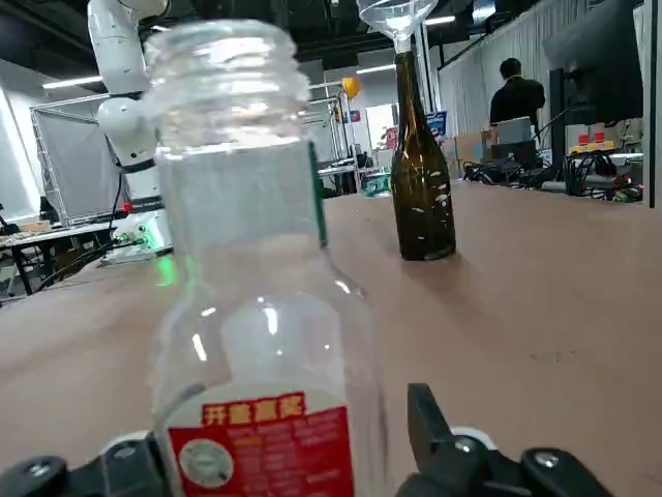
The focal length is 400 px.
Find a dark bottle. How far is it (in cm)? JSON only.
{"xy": [419, 173], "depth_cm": 57.3}
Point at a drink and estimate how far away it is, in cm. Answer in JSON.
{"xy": [267, 399], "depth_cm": 9.7}
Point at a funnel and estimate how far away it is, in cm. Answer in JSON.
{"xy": [396, 20], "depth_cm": 53.8}
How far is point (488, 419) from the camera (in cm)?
24.3
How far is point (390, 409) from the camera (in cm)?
27.0
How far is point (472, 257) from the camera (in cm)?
57.4
